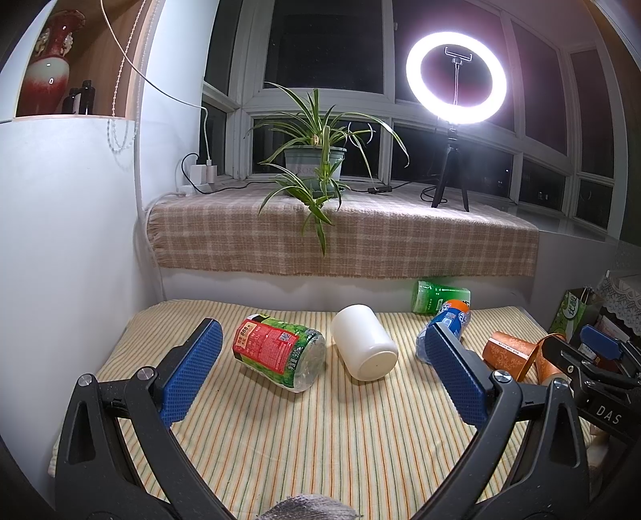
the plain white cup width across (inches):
2.7
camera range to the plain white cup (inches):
11.5
